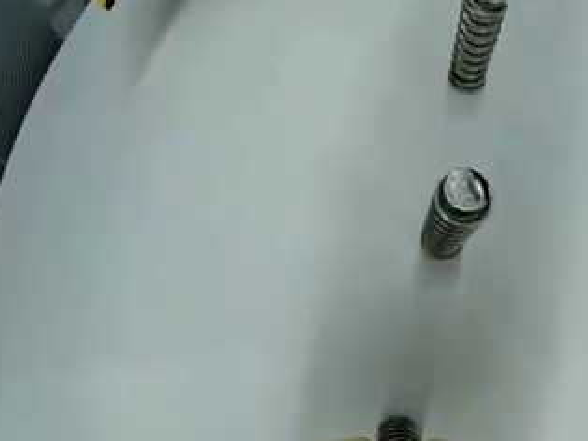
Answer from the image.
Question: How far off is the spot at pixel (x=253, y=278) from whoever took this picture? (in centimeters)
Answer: about 15.7 cm

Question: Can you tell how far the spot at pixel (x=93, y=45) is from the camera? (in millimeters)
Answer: about 232 mm

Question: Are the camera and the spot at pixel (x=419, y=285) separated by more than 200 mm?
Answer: nope

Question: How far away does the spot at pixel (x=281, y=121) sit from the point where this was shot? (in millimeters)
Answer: about 173 mm

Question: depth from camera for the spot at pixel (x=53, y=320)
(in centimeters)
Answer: about 18.2 cm

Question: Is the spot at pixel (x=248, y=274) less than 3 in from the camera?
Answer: nope

